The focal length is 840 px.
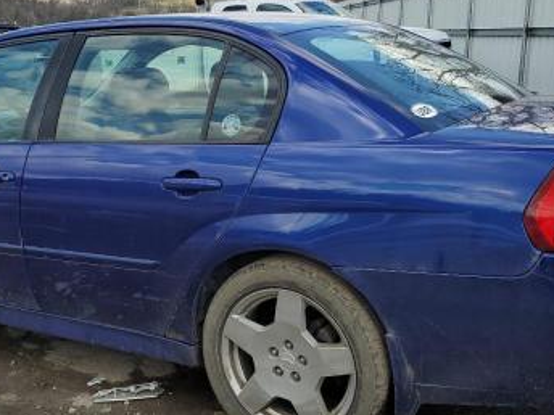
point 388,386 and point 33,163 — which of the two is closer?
point 388,386

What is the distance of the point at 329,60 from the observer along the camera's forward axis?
307cm

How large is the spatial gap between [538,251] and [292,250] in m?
0.79

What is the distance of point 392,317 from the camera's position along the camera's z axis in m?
2.74

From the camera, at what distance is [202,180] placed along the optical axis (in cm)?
302

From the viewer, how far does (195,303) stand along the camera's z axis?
10.3 ft

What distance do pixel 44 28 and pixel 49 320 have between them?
130cm

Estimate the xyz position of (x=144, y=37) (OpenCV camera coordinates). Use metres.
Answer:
(-0.54, -0.69, 3.43)

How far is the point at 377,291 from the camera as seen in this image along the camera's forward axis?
2.73 meters

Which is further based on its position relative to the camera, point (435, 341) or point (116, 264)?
point (116, 264)

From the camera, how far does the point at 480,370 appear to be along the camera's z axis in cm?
267

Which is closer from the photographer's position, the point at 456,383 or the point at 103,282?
the point at 456,383

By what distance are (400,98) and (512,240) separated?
0.73 metres

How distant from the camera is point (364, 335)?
9.18ft

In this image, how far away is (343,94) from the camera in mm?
2930

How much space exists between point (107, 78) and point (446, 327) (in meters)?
1.74

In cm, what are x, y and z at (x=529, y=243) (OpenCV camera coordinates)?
(74, 11, 250)

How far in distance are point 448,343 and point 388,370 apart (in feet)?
0.83

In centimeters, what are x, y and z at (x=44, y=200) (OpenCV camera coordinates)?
(-94, -3, 337)

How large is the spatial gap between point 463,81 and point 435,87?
0.97 feet

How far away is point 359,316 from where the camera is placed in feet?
9.16
